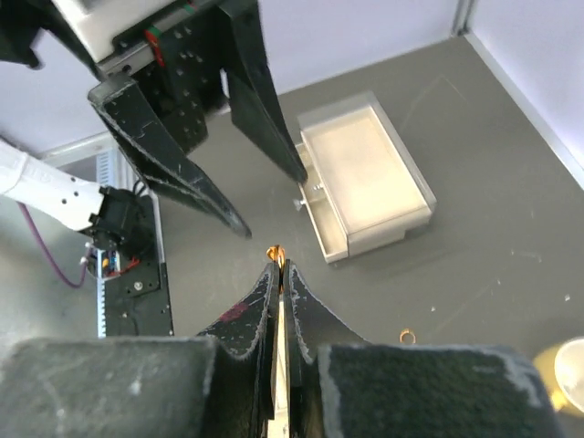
Farther one, the yellow mug @ x=558, y=364 or the cream slotted jewelry box @ x=366, y=191?
a) the yellow mug
b) the cream slotted jewelry box
Answer:
b) the cream slotted jewelry box
Edge to edge, how wide is the cream slotted jewelry box @ x=366, y=191?
a) 0.360 m
b) 0.192 m
c) 0.673 m
d) 0.103 m
Answer:
b) 0.192 m
